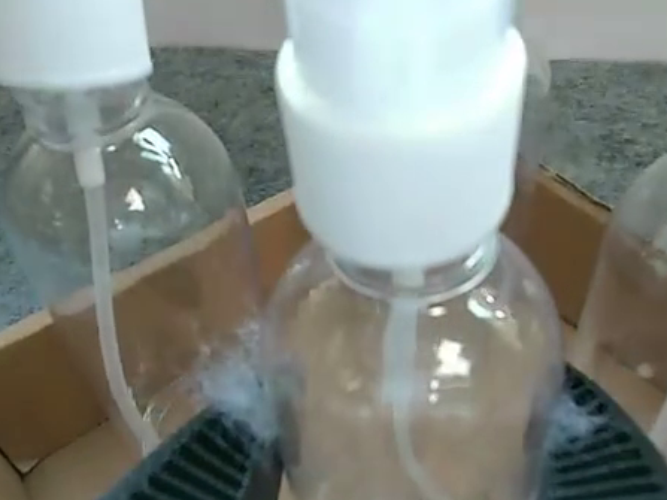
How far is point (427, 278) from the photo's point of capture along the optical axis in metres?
0.075

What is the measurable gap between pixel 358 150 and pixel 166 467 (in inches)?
2.28

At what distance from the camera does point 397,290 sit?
78 mm

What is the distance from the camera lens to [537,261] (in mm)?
194

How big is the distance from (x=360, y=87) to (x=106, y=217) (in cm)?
6.5

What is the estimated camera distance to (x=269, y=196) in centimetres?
24.8

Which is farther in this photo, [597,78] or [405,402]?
[597,78]

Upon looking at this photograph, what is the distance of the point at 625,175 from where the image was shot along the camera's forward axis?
0.241 m

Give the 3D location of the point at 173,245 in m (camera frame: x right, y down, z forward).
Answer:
(-0.028, -0.001, 0.120)

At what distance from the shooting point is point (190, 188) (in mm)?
118

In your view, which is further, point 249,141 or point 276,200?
point 249,141

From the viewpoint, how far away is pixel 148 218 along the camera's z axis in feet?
0.377

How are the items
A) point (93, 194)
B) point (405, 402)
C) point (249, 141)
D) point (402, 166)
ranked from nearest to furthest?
1. point (402, 166)
2. point (405, 402)
3. point (93, 194)
4. point (249, 141)

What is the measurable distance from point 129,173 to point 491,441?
0.069 meters

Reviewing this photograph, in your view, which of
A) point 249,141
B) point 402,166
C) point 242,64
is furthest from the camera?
point 242,64

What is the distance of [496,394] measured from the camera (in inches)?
3.34

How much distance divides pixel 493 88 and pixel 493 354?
0.035 meters

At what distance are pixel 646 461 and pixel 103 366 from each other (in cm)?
10.0

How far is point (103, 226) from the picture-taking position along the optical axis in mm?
113

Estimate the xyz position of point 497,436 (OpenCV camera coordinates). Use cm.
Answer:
(2.2, 2.5, 8.8)

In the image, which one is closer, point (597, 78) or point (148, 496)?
point (148, 496)

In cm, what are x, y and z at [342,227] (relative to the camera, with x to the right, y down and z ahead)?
(0.1, -0.2, 7.1)

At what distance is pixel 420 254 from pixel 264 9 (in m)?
0.272
